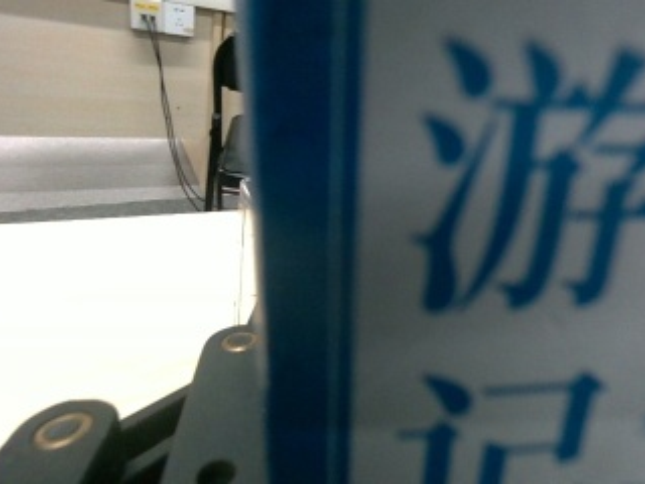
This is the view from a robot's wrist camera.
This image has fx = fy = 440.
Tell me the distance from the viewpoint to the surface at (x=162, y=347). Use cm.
34cm
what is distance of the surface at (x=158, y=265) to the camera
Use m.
0.41m
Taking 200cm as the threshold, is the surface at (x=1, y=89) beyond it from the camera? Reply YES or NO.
NO
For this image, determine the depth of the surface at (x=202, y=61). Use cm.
133cm
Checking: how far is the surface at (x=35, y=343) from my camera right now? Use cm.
32cm
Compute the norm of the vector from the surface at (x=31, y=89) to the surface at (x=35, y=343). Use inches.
47in
